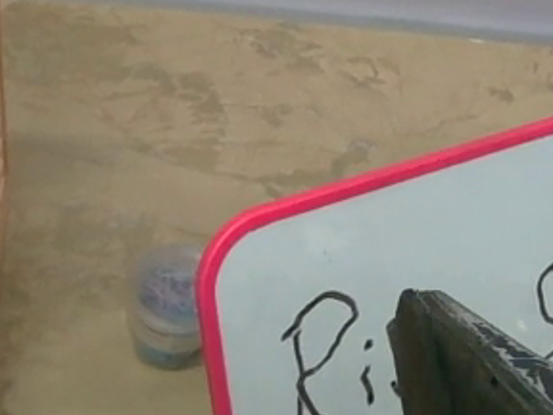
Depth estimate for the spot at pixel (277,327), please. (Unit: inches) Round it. It's roughly 11 inches from the lens.
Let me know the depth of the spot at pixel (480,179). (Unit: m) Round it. Approximately 0.32 metres.
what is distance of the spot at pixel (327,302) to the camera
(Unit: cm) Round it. Depth: 30 centimetres.
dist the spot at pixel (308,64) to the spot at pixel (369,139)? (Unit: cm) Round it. Straight line: 9 centimetres.
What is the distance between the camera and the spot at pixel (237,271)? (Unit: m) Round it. 0.28 metres from the camera.
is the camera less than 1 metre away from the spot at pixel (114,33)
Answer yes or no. Yes.
